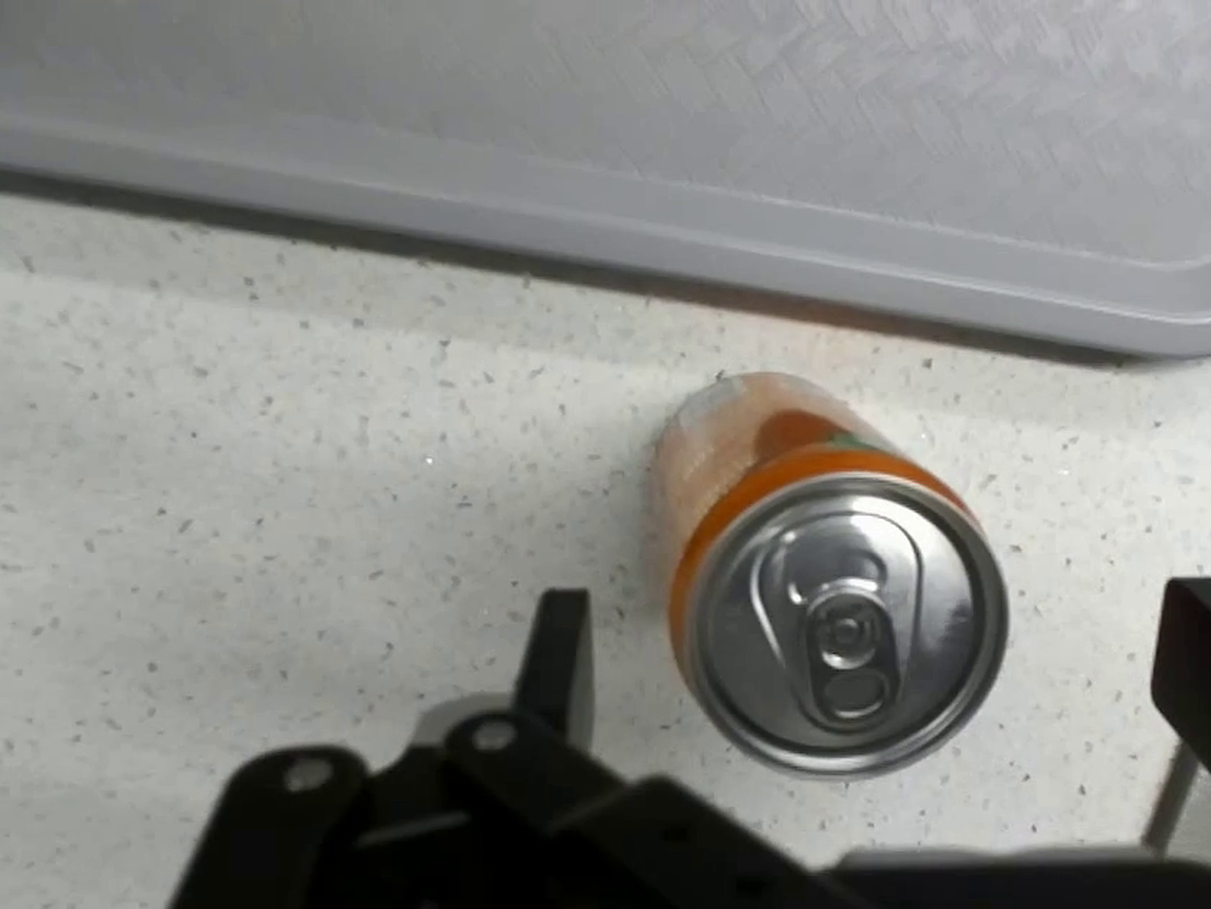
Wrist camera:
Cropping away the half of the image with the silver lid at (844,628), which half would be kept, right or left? left
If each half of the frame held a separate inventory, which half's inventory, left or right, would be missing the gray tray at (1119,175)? left
